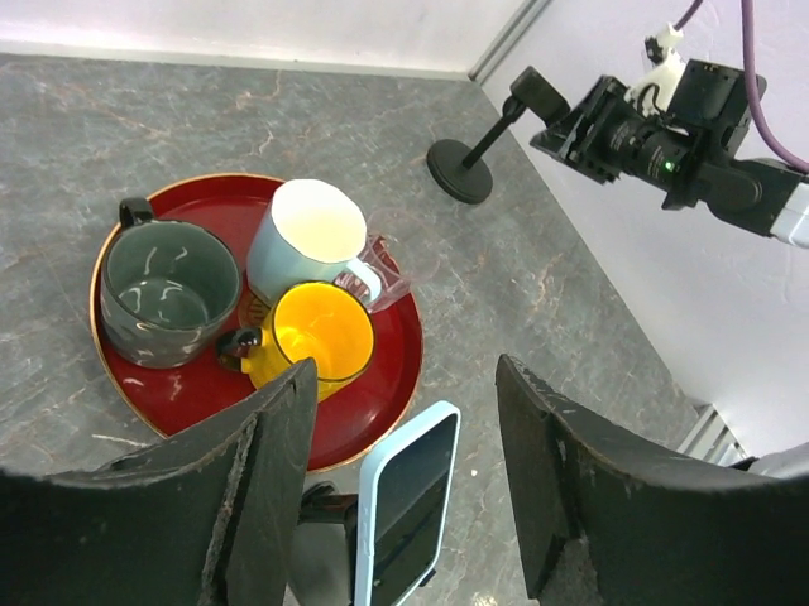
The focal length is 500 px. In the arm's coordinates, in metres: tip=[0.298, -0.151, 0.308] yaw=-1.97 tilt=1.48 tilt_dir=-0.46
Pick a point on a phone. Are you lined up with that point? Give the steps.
Phone: at (406, 474)
Spot straight below the gripper: (209, 522)
Error right in the picture ≈ 0.070 m
Error up in the picture ≈ 0.006 m
Picture right, in the arm's axes = (cos(yaw), sin(yaw)) = (cos(-1.97), sin(-1.97)) = (-0.389, -0.921)
Picture up, in the arm's axes = (-sin(yaw), cos(yaw)) = (0.921, -0.389)
Move = error right * picture right + error up * picture up = 0.070 * (-0.389, -0.921) + 0.006 * (0.921, -0.389) = (-0.022, -0.067) m
Goal = tip + move = (0.298, -0.151) + (-0.022, -0.067) = (0.276, -0.218) m
Distance to move = sqrt((-0.022)^2 + (-0.067)^2) = 0.071 m
Lined up (within 0.02 m)? 0.071 >= 0.02, so no
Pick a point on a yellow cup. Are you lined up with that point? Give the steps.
Yellow cup: at (319, 322)
Spot straight below the gripper: (209, 522)
Error right in the picture ≈ 0.050 m
Error up in the picture ≈ 0.163 m
Picture right, in the arm's axes = (cos(yaw), sin(yaw)) = (cos(-1.97), sin(-1.97)) = (-0.389, -0.921)
Picture up, in the arm's axes = (-sin(yaw), cos(yaw)) = (0.921, -0.389)
Move = error right * picture right + error up * picture up = 0.050 * (-0.389, -0.921) + 0.163 * (0.921, -0.389) = (0.131, -0.109) m
Goal = tip + move = (0.298, -0.151) + (0.131, -0.109) = (0.429, -0.260) m
Distance to move = sqrt(0.131^2 + (-0.109)^2) = 0.170 m
Lined up (within 0.02 m)? 0.170 >= 0.02, so no
